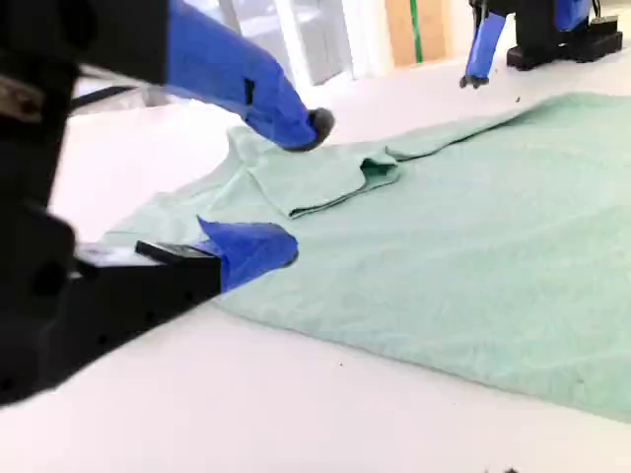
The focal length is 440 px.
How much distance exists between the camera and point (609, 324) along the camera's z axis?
0.582 ft

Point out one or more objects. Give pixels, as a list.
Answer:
- shirt (473, 256)
